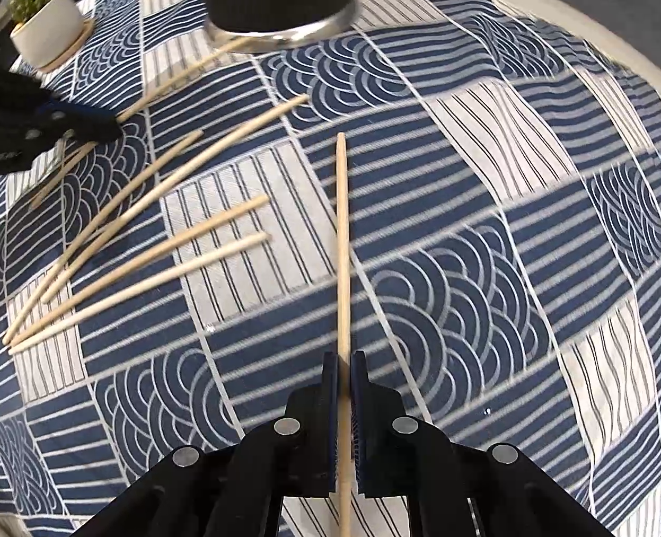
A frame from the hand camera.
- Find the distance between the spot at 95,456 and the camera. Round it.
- 12 cm
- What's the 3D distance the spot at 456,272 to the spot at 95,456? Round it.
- 21 cm
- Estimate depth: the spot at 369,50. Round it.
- 17 cm
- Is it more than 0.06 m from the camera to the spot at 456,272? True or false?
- true
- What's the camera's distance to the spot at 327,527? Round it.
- 11 cm
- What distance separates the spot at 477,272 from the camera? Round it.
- 14 cm
